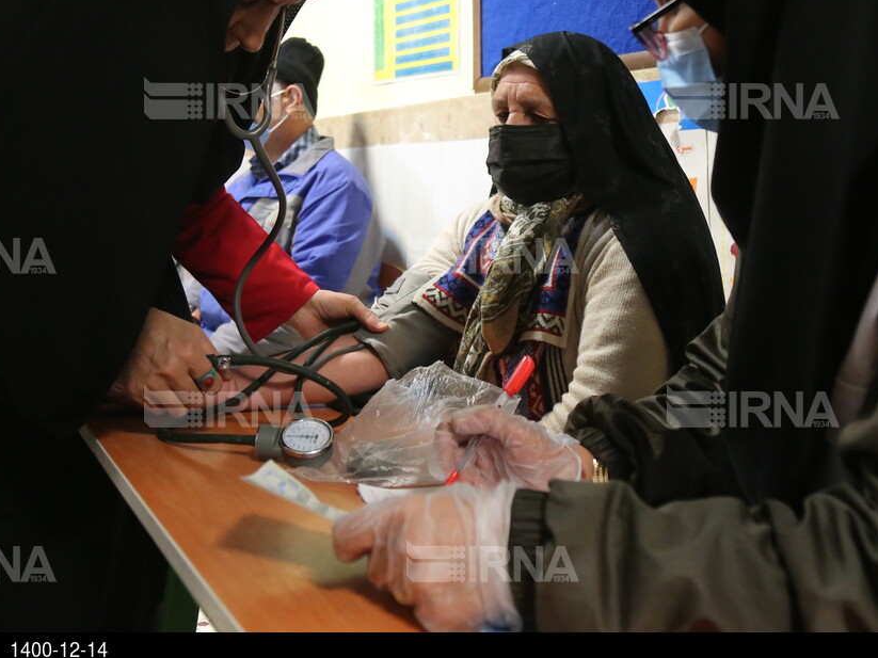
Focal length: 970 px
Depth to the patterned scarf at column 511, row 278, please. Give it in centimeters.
Around 159.4 cm.
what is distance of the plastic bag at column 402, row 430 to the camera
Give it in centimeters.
Somewhere near 102.8 cm.
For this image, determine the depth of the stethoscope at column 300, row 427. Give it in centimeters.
Estimated at 101.4 cm.
